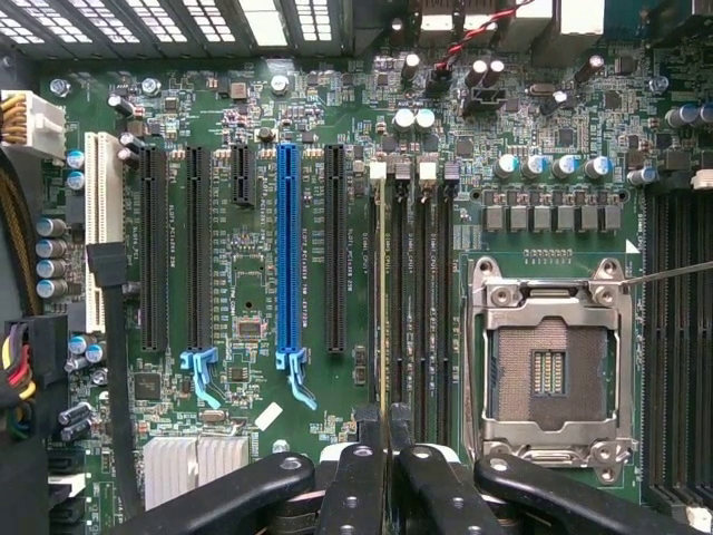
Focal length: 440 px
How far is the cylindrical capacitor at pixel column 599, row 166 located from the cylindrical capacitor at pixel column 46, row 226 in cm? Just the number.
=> 24.4
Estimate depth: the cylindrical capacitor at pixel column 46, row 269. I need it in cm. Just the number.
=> 19.2
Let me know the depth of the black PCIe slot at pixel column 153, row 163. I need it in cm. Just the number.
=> 19.1
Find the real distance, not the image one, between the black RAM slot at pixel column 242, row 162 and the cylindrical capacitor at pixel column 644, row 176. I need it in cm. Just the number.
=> 17.6
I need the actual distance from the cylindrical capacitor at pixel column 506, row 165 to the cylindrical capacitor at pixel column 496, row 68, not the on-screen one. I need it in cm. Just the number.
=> 4.1
